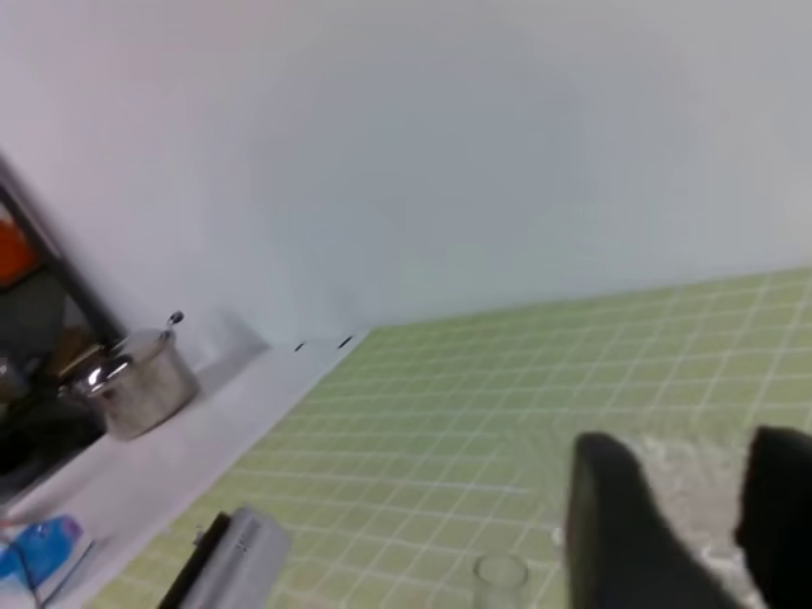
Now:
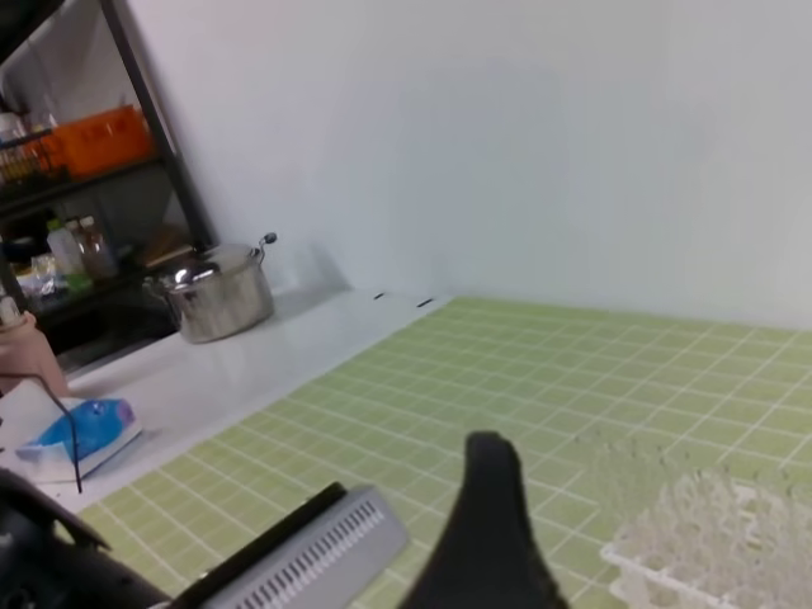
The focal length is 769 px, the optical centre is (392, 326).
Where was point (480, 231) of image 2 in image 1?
[377, 262]
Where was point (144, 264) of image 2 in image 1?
[55, 374]
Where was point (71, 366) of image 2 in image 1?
[6, 494]
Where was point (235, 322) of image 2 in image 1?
[161, 409]
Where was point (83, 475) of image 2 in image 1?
[43, 601]
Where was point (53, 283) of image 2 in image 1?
out of view
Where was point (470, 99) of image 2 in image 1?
[336, 143]
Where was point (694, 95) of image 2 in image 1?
[536, 97]
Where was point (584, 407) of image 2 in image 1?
[512, 404]
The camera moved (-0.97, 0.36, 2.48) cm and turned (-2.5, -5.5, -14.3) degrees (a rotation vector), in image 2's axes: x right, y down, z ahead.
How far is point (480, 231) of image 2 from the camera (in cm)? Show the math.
Match in image 1: (377, 262)
Lens distortion: small
With the camera's turn undone = (377, 262) rotated by (2.5, 5.5, 14.3) degrees = (471, 236)
Disparity in x = 471 − 480 = -9 px, too small to triangulate
Depth by eye ≈ 118.7 cm
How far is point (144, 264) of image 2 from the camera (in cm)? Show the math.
Match in image 1: (55, 374)
Lens distortion: small
With the camera's turn undone = (55, 374) rotated by (2.5, 5.5, 14.3) degrees = (142, 267)
Disparity in y = 267 − 264 = 3 px, too small to triangulate
Depth by eye ≈ 207.7 cm
